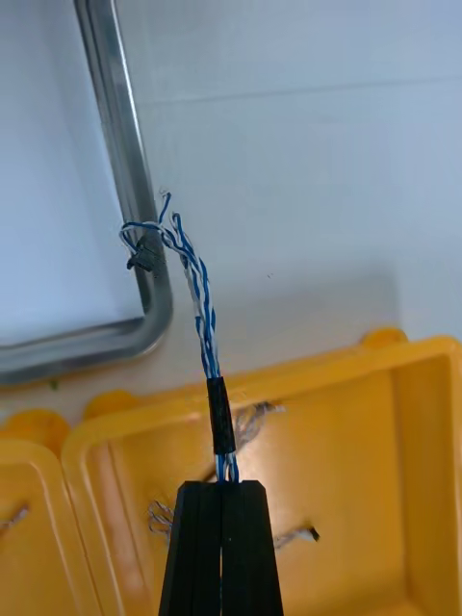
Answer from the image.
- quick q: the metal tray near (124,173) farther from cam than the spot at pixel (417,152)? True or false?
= False
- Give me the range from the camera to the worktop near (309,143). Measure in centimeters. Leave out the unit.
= 30.9
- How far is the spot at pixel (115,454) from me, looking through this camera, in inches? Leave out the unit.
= 12.3
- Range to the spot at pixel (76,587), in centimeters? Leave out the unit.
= 25.4
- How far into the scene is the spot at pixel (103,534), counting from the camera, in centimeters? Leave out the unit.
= 25.5
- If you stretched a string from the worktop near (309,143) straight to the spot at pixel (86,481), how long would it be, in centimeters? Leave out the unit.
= 30.1
